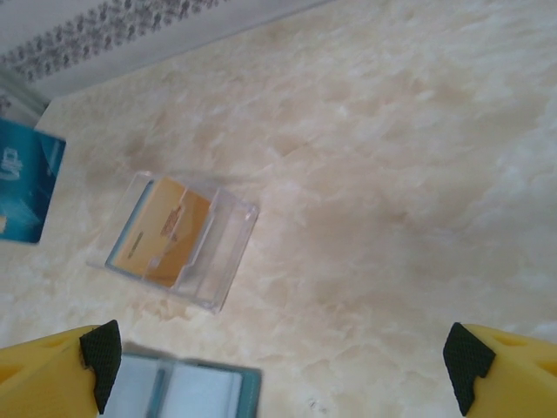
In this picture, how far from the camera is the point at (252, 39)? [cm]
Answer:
approx. 50.5 centimeters
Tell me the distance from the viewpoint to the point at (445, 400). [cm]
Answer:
approx. 20.5 centimeters
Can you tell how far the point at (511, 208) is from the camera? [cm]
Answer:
approx. 24.2 centimeters
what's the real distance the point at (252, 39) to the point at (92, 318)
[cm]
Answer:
approx. 42.8 centimeters
